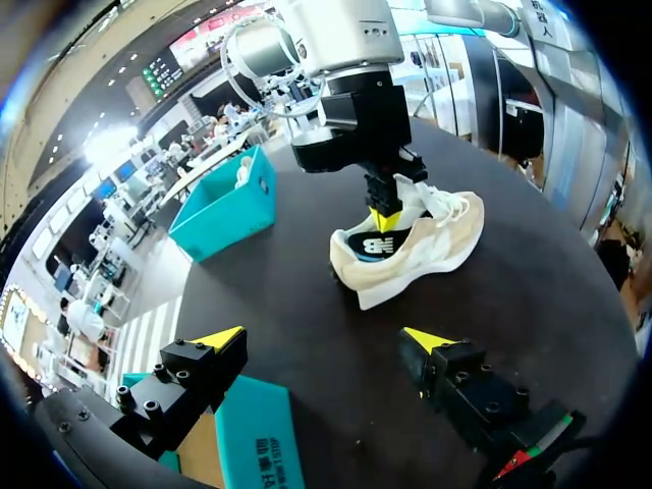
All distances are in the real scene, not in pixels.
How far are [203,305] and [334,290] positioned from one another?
0.34m

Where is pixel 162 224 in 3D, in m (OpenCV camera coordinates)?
(-1.470, -0.227, 1.556)

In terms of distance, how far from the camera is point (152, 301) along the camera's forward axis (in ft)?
6.96

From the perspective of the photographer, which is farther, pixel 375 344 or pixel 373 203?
pixel 375 344

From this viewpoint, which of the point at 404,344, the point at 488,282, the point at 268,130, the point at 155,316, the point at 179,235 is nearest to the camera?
the point at 404,344

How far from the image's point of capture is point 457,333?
237mm

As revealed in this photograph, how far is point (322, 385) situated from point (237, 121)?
4.53 meters

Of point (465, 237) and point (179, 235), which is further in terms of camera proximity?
point (179, 235)

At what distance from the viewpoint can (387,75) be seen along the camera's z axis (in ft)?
0.45

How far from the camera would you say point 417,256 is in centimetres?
26.5

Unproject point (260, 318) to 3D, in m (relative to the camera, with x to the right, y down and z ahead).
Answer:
(-0.119, 0.129, 0.379)

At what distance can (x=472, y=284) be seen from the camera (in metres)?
0.27

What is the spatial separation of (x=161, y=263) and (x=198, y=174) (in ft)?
5.83

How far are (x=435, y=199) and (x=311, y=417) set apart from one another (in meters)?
0.35

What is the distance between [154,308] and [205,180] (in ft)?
7.44

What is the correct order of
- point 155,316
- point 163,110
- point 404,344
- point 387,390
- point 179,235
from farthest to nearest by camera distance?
point 163,110, point 155,316, point 179,235, point 387,390, point 404,344

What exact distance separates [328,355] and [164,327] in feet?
7.46

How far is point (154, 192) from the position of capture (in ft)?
13.96

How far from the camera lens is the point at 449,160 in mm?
475

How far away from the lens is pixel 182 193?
2.26 m

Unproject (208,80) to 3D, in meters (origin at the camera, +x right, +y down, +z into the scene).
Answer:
(-3.338, -4.876, 4.108)

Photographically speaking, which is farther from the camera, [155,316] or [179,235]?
[155,316]

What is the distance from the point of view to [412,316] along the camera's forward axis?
0.28 metres
